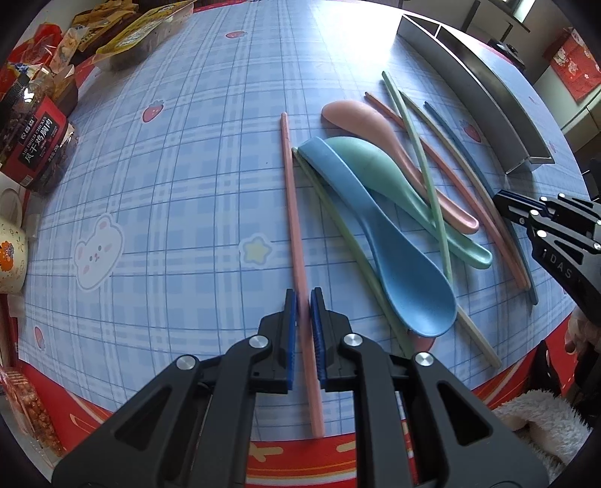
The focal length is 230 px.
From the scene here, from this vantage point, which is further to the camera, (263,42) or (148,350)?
(263,42)

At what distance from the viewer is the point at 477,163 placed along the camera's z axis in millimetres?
163

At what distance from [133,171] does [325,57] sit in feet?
0.719

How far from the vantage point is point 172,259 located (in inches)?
5.22

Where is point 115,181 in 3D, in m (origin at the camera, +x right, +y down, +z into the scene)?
(-0.156, -0.051, 0.145)

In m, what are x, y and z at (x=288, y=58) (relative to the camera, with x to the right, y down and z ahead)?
(-0.012, -0.190, 0.186)

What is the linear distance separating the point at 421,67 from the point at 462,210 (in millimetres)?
210

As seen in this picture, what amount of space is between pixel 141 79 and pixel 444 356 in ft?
1.356

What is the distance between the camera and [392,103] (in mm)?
174

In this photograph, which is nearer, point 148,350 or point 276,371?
point 276,371

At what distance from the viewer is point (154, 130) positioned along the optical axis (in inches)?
6.25

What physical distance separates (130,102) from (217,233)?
20.6 centimetres

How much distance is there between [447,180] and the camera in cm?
15.5

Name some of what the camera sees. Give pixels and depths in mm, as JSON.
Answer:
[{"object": "pink chopstick", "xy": [295, 225], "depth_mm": 140}, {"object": "green spoon", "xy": [391, 176], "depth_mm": 135}, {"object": "blue spoon", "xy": [379, 240], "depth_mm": 126}, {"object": "blue checked tablecloth", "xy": [169, 188], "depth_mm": 145}, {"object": "pink spoon", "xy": [372, 128], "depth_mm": 143}]

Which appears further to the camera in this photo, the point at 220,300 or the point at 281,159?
the point at 281,159

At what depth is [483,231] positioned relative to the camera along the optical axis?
0.478 ft

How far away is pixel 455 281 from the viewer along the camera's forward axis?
135 millimetres

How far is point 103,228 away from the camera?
135mm
